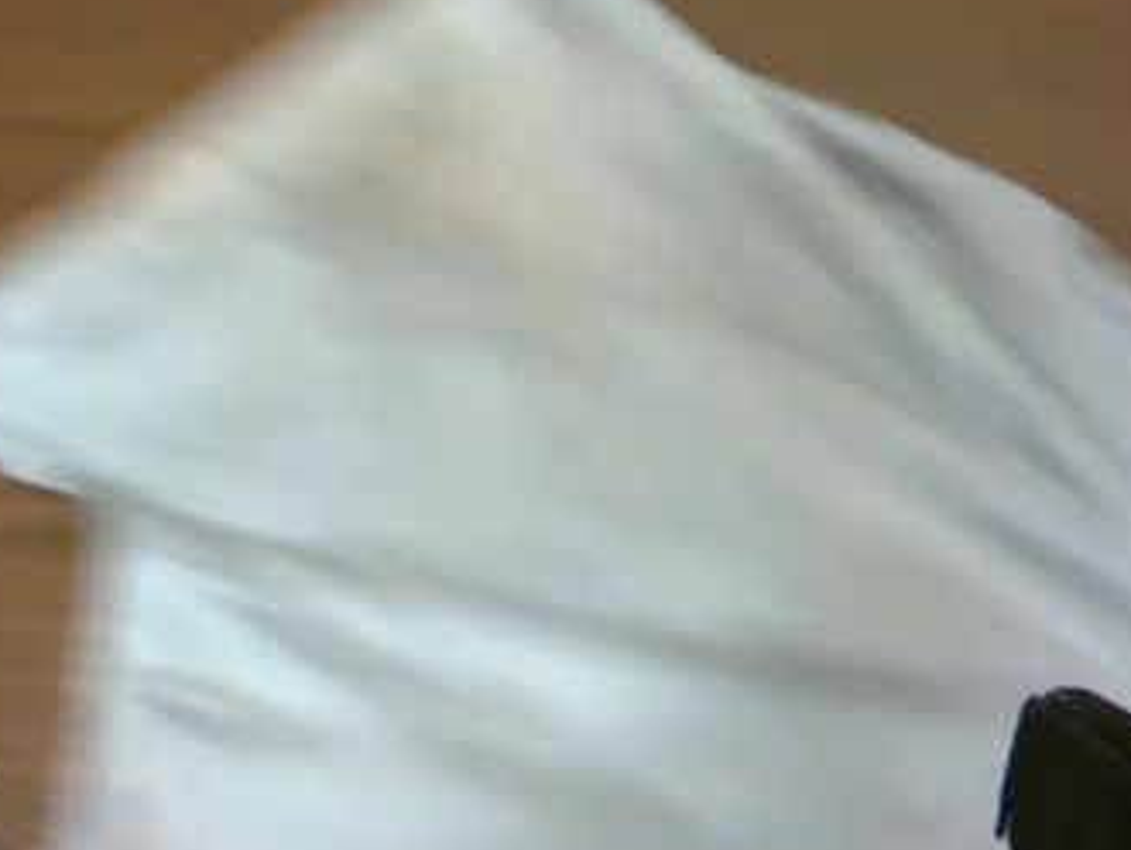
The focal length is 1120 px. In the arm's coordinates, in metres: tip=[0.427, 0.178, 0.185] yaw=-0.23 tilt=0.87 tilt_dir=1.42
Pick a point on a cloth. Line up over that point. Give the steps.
Cloth: at (639, 443)
Spot straight below the gripper: (563, 818)
Gap right in the image ≈ 0.023 m
Gap up in the image ≈ 0.095 m
Image right, in the arm's axes = (cos(yaw), sin(yaw)) = (cos(-0.23), sin(-0.23)) = (0.974, -0.228)
Image up, in the arm's axes = (-sin(yaw), cos(yaw)) = (0.228, 0.974)
Move = gap right × image right + gap up × image up = 0.023 × (0.974, -0.228) + 0.095 × (0.228, 0.974) = (0.044, 0.087) m
New position = tip + move = (0.427, 0.178) + (0.044, 0.087) = (0.471, 0.265) m
Length of the move = √(0.044² + 0.087²) = 0.097 m
Lined up already (within 0.02 m)? 0.097 ≥ 0.02, so no
